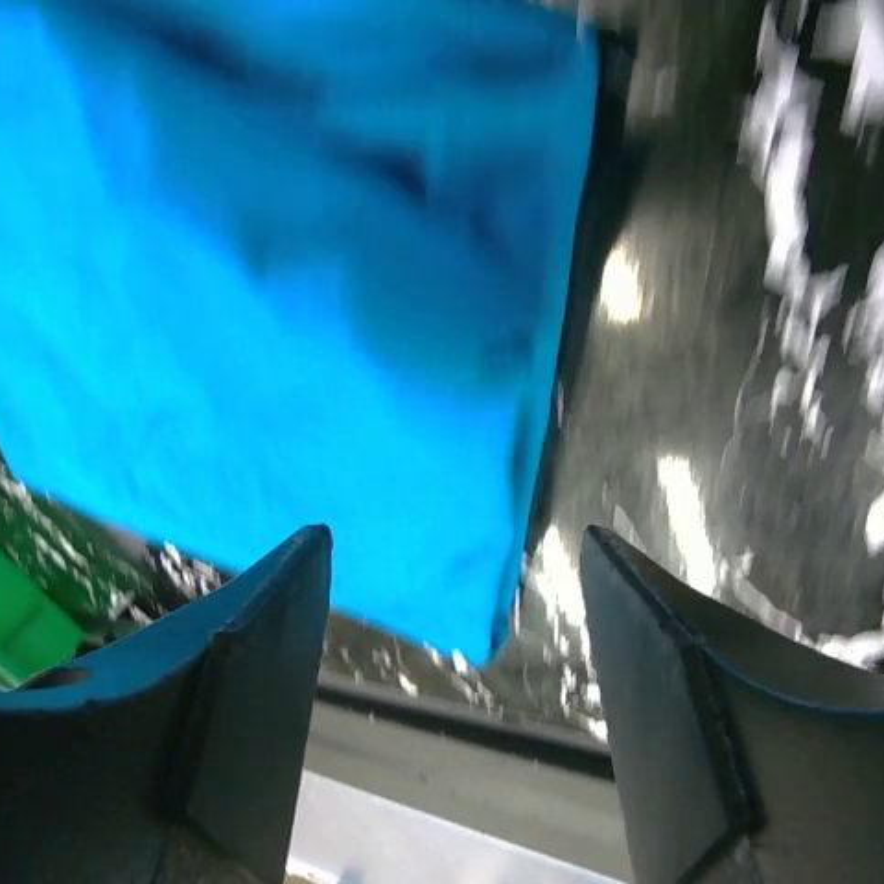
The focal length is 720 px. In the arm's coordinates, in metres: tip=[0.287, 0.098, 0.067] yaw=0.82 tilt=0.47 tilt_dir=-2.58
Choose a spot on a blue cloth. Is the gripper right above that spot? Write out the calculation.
Blue cloth: pixel (341, 256)
Where the gripper would land: (524, 434)
Error right in the image ≈ -0.042 m
Error up in the image ≈ 0.040 m
Image right, in the arm's axes = (cos(yaw), sin(yaw)) = (cos(0.82), sin(0.82)) = (0.682, 0.731)
Image up, in the arm's axes = (-sin(yaw), cos(yaw)) = (-0.731, 0.682)
Move = error right · image right + error up · image up = -0.042 · (0.682, 0.731) + 0.040 · (-0.731, 0.682) = (-0.058, -0.003) m
Target = tip + move = (0.287, 0.098) + (-0.058, -0.003) = (0.229, 0.095) m
Length of the move = √((-0.058)² + (-0.003)²) = 0.058 m
Lined up (within 0.02 m)? 0.058 ≥ 0.02, so no
